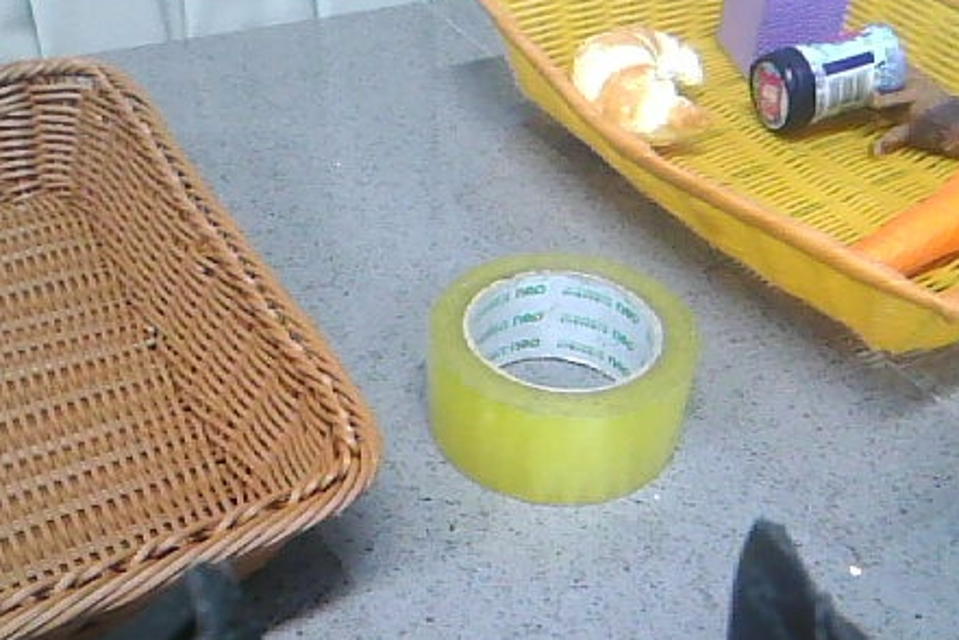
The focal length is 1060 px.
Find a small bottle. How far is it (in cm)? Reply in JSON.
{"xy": [803, 83], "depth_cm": 62.8}
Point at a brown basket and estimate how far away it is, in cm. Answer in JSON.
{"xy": [83, 401], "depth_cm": 43.6}
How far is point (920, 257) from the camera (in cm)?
52.1
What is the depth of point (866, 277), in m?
0.434
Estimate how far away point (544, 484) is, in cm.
42.0
